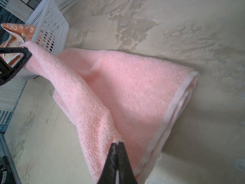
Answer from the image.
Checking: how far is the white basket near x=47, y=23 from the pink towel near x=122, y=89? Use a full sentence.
The straight-line distance between the white basket near x=47, y=23 and the pink towel near x=122, y=89 is 0.358 m.
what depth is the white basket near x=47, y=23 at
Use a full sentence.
The white basket near x=47, y=23 is at a depth of 0.328 m.
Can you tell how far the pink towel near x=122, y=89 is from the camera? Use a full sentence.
Relative to the camera, the pink towel near x=122, y=89 sits at a depth of 0.177 m.
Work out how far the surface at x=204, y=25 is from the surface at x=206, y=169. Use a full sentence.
The distance of the surface at x=204, y=25 from the surface at x=206, y=169 is about 0.179 m.
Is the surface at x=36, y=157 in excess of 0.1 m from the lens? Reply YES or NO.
YES
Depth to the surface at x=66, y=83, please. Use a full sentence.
From the lens, the surface at x=66, y=83 is about 0.163 m away.
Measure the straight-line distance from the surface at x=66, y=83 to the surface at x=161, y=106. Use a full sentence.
Measured point to point, the surface at x=66, y=83 and the surface at x=161, y=106 are 0.148 m apart.
